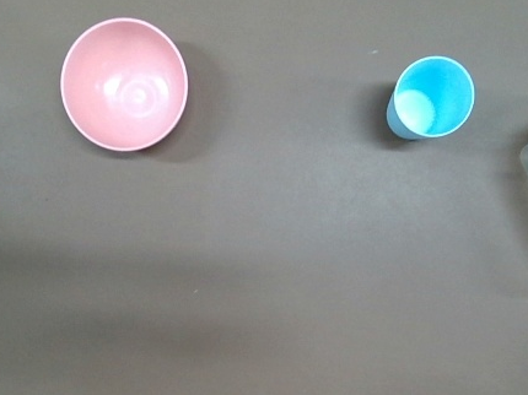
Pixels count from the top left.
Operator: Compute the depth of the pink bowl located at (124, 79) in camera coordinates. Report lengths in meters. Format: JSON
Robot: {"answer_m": 0.531}
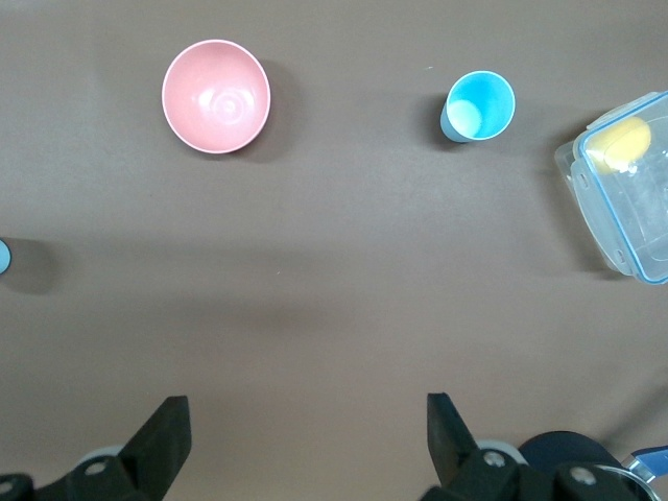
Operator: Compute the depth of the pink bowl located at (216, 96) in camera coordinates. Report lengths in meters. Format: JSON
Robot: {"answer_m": 0.530}
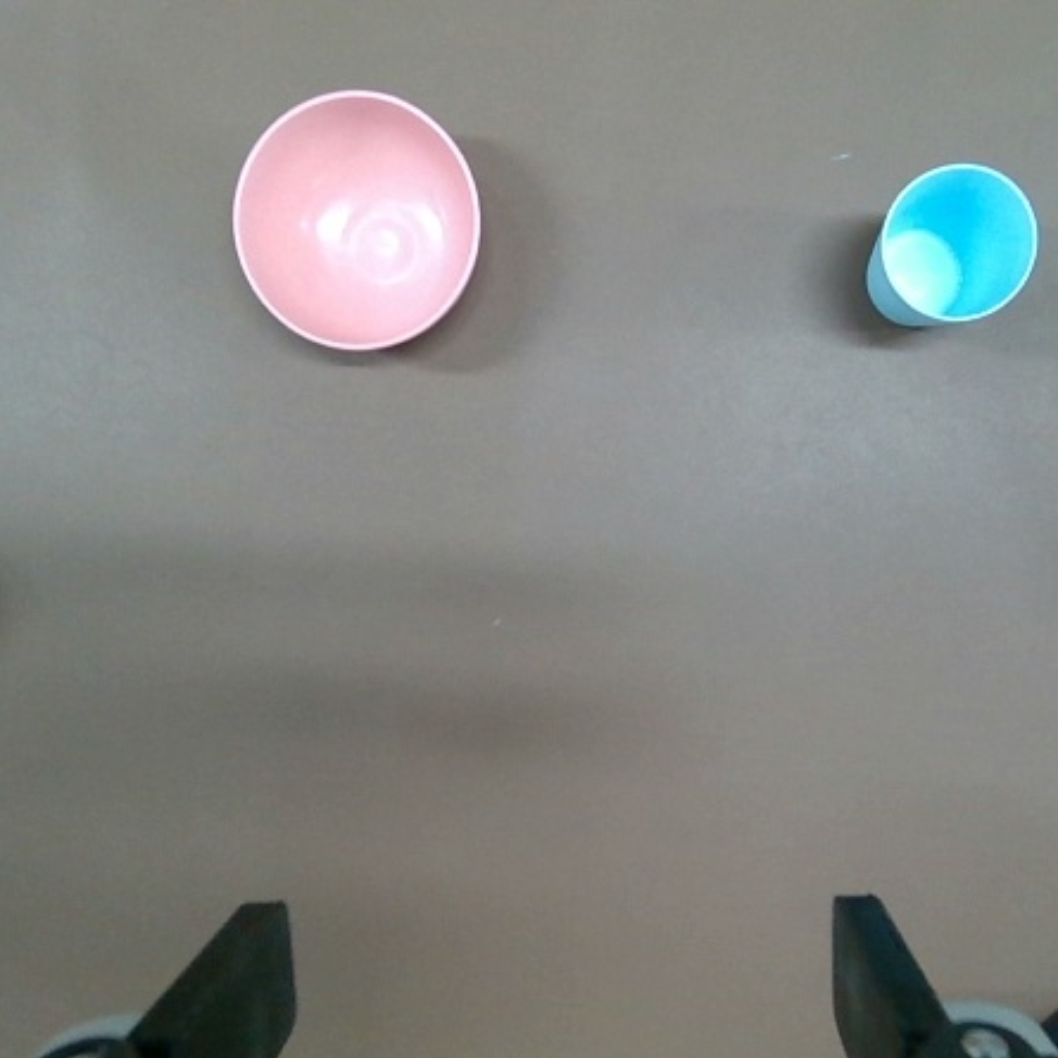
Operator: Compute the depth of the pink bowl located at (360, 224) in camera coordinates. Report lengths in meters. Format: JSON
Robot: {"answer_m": 0.532}
